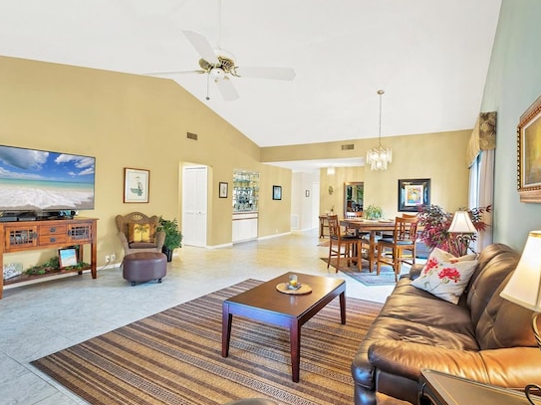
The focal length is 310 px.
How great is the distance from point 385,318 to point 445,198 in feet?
18.5

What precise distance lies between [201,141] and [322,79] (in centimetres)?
307

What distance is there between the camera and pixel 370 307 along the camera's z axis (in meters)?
3.62

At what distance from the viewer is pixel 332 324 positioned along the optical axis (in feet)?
10.1

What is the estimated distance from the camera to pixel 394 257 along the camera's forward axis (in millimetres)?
5117

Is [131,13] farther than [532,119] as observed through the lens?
Yes

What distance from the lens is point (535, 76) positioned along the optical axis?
2.26m

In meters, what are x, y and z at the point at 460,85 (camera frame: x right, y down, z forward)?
(3.17, -1.96, 5.17)

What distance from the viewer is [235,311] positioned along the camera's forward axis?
2.41m

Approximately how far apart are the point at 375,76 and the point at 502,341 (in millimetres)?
4525

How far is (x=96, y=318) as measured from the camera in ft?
10.3

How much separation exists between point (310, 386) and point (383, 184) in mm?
6141

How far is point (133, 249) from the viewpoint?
512 centimetres

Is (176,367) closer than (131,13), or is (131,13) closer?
(176,367)

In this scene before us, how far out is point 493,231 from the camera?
374 centimetres

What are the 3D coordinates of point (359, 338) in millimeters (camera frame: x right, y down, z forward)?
(802, 1238, 2802)

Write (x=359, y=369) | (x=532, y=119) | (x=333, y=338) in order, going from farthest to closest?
(x=333, y=338) → (x=532, y=119) → (x=359, y=369)

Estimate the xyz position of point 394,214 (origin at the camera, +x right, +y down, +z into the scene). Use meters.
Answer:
(2.93, 0.28, 7.36)

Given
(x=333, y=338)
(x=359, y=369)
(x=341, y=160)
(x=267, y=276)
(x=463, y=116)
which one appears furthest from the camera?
(x=341, y=160)

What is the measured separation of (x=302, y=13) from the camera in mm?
3559

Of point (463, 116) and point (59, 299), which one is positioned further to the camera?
point (463, 116)

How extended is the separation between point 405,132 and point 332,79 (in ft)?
9.00

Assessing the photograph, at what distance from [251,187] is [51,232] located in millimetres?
5501
